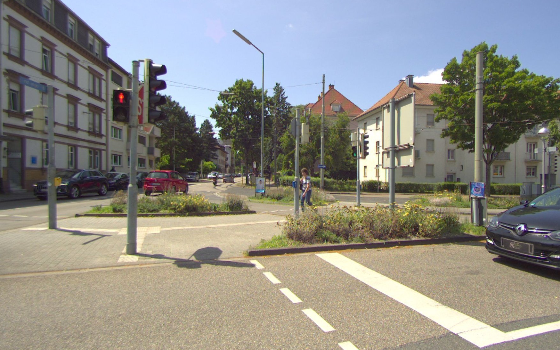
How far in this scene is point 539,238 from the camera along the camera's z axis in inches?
196

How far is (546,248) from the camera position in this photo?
4822 millimetres

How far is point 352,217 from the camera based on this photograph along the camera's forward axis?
733 cm

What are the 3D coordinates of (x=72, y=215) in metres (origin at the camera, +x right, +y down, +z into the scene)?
(-6.09, 1.14, 9.40)

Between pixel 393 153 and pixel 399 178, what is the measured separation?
3080cm

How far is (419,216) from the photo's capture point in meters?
7.76

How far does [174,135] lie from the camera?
57.8 meters

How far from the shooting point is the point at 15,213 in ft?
32.6

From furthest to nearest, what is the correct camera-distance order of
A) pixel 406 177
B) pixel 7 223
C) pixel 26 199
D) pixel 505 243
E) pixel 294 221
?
pixel 406 177 → pixel 26 199 → pixel 7 223 → pixel 294 221 → pixel 505 243

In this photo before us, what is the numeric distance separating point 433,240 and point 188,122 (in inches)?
2079

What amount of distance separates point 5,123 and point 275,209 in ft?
60.5

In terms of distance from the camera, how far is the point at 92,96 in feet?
96.7

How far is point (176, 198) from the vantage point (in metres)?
10.8

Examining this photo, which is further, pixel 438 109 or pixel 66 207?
pixel 438 109

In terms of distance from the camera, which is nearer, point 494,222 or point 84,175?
point 494,222

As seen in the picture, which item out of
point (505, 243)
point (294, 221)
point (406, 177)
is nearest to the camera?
point (505, 243)

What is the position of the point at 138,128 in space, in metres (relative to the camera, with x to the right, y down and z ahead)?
(-2.73, -0.87, 6.19)

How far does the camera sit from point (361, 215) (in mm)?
7137

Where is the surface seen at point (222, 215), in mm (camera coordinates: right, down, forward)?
(-1808, 1244, 10008)

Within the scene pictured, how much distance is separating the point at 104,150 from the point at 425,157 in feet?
116

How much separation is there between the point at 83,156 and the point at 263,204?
70.6ft

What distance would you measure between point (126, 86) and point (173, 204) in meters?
5.68

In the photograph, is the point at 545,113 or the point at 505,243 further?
the point at 545,113
